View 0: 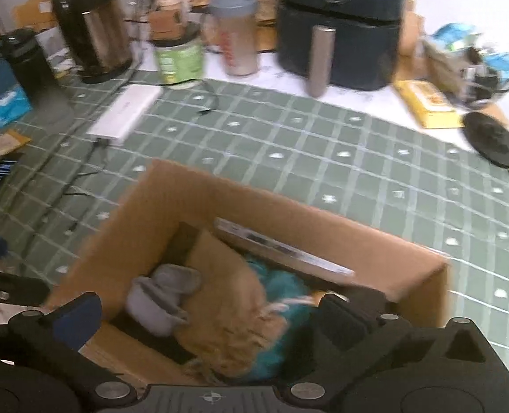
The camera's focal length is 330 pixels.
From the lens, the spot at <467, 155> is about 511 mm away.
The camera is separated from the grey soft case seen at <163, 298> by 280 mm.
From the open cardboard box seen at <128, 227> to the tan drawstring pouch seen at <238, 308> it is 113 mm.
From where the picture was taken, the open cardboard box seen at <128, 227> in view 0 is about 264 mm away.
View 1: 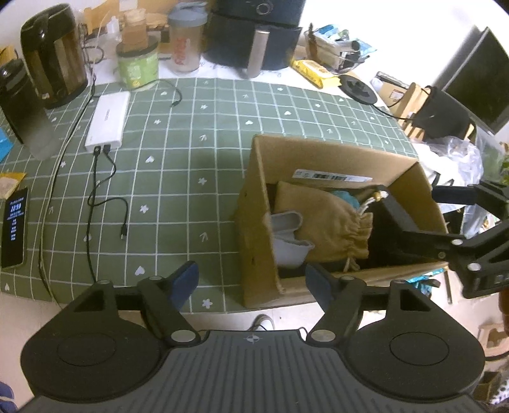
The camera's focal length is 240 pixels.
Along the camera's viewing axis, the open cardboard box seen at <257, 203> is 226 mm out.
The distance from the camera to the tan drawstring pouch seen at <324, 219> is 282 mm.
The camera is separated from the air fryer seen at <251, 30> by 454 mm.
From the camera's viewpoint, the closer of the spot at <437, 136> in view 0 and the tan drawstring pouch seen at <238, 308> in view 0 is the tan drawstring pouch seen at <238, 308> in view 0.
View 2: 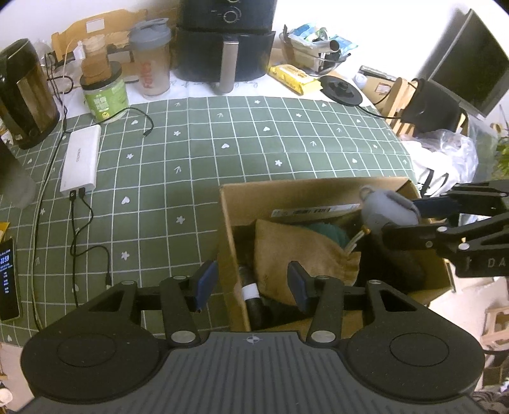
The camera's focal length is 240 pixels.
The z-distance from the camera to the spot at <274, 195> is 246 mm.
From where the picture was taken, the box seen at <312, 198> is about 265 mm away.
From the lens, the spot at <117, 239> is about 338 mm away.
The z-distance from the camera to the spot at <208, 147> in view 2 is 447 mm.
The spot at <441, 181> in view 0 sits 475 mm from the camera.
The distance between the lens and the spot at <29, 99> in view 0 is 509 mm.
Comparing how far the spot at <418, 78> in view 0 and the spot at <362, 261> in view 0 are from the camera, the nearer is the spot at <362, 261> in view 0.
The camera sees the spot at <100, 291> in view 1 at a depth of 80 mm.
